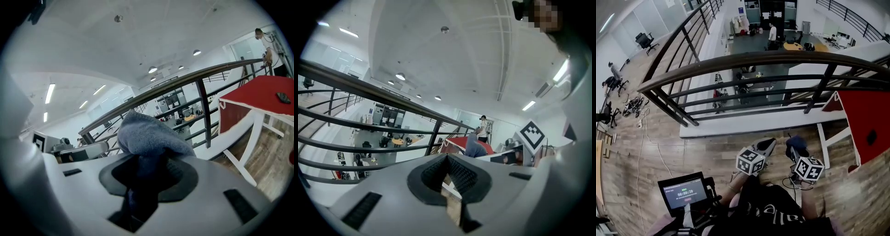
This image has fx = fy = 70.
[INFO] the cloth near <147, 136> depth estimate: 90mm.
[INFO] closest to lens, the spot at <155, 89> or the spot at <206, 83>: The spot at <155, 89>.
[INFO] distance from camera to the spot at <108, 72>: 1988mm.
[INFO] more distant: the spot at <130, 118> or the spot at <152, 67>: The spot at <152, 67>.
[INFO] d(the cloth near <147, 136>, the spot at <130, 118>): 38mm.
[INFO] Distance (the spot at <152, 67>, the spot at <138, 118>): 4252mm.
[INFO] depth to the spot at <138, 118>: 104mm.
